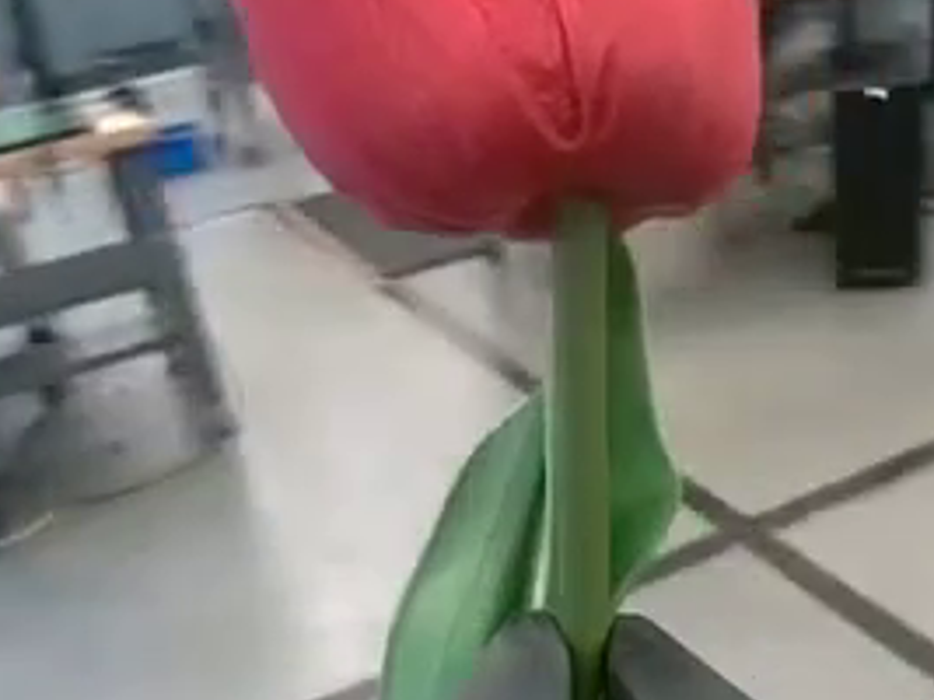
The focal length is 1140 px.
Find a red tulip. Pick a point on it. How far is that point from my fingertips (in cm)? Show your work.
Where the fingertips would meet: pixel (584, 677), depth ≈ 11.0 cm
Red tulip: pixel (498, 1), depth ≈ 9.0 cm
Forward = object depth - fingertip depth = 9.0 - 11.0 = -2.0 cm
Right of the fingertips ≈ -0.9 cm
Down from the fingertips ≈ -5.7 cm
Total distance = sqrt(forward^2 + right^2 + down^2) = sqrt((-2.0)^2 + (-0.9)^2 + (-5.7)^2) = 6.1 cm
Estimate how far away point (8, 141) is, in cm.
295.7
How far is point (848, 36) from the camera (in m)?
3.669
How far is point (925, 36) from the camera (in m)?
3.850
